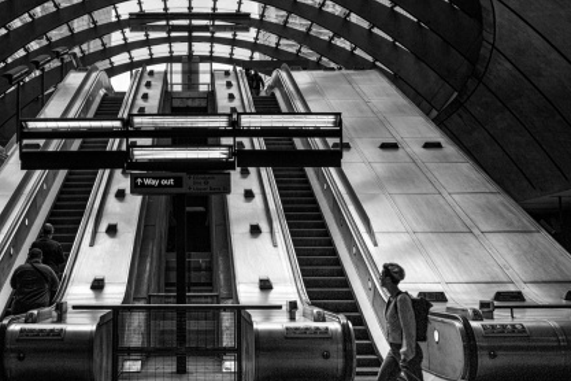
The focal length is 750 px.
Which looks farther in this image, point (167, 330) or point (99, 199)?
point (99, 199)

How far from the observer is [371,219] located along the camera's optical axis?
587 inches

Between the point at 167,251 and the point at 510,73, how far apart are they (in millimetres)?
10925

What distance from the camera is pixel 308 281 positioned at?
13.2 m

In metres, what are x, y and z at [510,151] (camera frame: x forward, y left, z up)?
(25.81, -7.33, 1.31)

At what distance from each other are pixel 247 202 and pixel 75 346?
805cm

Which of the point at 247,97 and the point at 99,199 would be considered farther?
the point at 247,97

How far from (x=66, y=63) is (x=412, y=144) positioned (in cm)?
2823

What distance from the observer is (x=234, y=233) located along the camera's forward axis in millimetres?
14108

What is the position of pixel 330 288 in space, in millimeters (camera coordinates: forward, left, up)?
(13068, -739, -1675)

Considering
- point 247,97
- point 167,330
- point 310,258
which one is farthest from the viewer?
point 247,97

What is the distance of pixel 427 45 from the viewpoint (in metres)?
30.9

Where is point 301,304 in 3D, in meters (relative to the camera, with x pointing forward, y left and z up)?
(10.46, -0.20, -1.57)

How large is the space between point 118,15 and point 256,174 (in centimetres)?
2739

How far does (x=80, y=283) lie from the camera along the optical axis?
40.1ft

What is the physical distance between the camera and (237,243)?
1370 centimetres

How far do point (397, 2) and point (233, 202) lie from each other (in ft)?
52.3

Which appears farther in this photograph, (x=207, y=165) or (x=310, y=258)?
(x=310, y=258)

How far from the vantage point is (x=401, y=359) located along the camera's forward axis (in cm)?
731

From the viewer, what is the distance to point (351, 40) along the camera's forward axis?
1495 inches

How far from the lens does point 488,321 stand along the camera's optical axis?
8.95m

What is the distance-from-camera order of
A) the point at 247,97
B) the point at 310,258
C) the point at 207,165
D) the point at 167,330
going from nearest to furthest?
the point at 207,165 < the point at 167,330 < the point at 310,258 < the point at 247,97

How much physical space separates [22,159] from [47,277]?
162 cm
